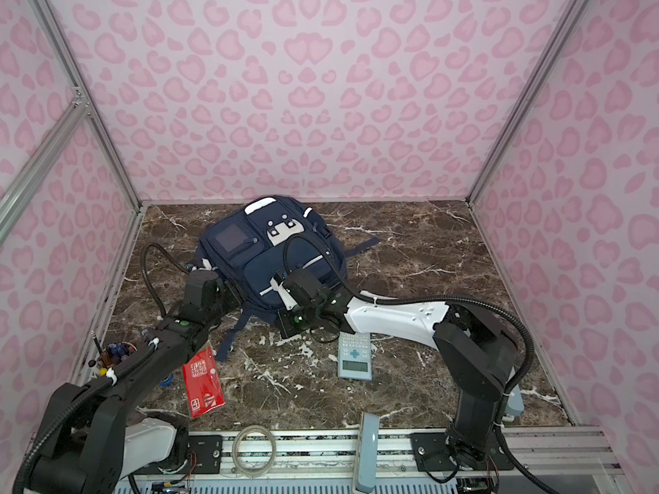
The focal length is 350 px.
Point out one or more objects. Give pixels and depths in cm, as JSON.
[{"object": "aluminium base rail", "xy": [299, 453], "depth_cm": 76.1}, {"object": "grey-blue bar on rail", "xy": [370, 422], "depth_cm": 75.6}, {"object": "coiled white cable", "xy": [234, 446], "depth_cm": 73.9}]
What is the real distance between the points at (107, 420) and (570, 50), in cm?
117.9
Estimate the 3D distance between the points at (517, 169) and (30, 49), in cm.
129.4
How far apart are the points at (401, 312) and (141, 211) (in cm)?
99.9
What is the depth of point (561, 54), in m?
0.86
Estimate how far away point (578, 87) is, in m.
0.82
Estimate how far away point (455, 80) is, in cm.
95.1
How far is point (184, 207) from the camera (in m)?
1.22
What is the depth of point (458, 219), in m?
1.18
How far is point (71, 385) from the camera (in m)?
0.45
